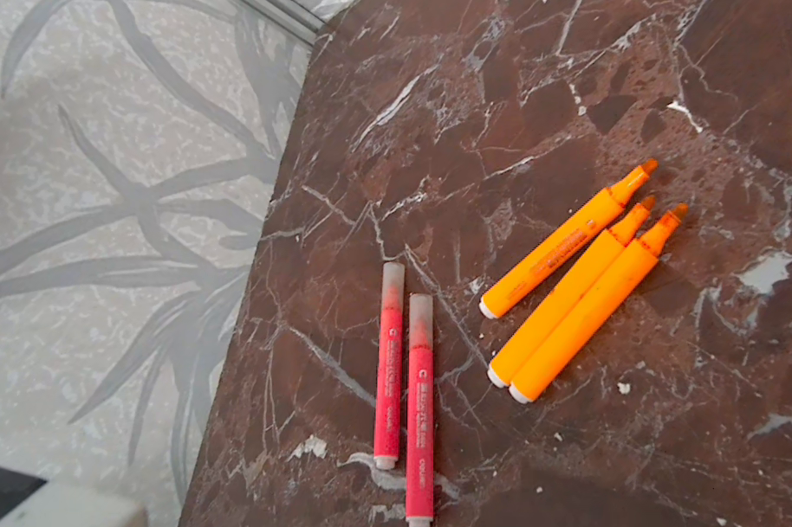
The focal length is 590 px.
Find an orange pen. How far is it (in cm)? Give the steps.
Position in the image: (603, 208)
Edge pixels: (482, 312), (657, 162)
Size in pixels = √((657 − 482)² + (312 − 162)²) = 230 px
Real size ≈ 12.2 cm
Distance from the camera = focal length × real size ÷ size in pixels = 590 × 12.2 ÷ 230 = 31.3 cm
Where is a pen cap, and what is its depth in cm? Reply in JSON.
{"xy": [418, 298], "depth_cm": 39.4}
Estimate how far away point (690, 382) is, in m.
0.25
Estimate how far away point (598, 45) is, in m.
0.36
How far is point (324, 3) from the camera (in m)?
0.77
